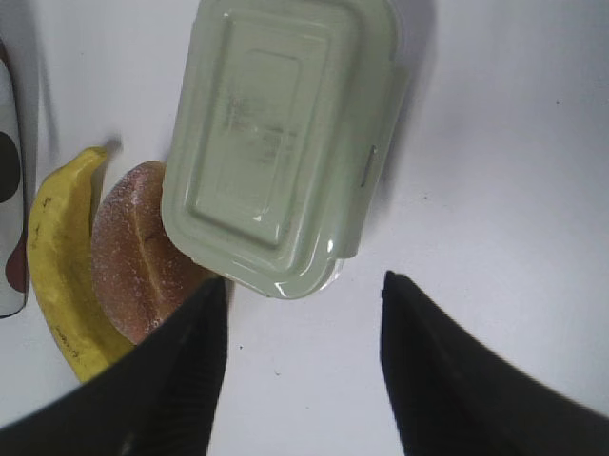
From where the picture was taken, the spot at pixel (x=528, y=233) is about 212 mm away.
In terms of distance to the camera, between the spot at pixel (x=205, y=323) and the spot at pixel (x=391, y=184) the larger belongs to the spot at pixel (x=391, y=184).
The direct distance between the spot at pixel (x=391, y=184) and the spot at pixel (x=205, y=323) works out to 163 mm.
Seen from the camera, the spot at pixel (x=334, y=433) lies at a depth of 269 mm.
